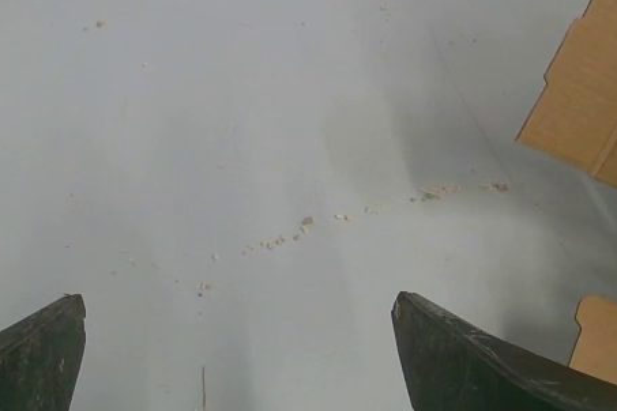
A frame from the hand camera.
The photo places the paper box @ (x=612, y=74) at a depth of 23.5 centimeters.
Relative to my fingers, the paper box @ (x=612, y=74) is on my right.
